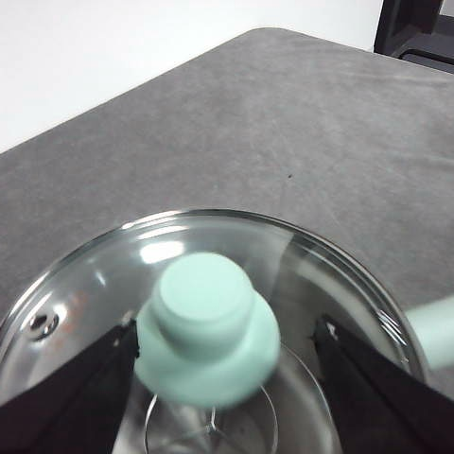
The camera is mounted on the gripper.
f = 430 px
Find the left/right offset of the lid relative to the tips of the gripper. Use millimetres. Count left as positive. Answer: +56
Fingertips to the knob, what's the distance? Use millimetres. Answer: 8
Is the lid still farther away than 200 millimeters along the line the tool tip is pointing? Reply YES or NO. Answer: NO
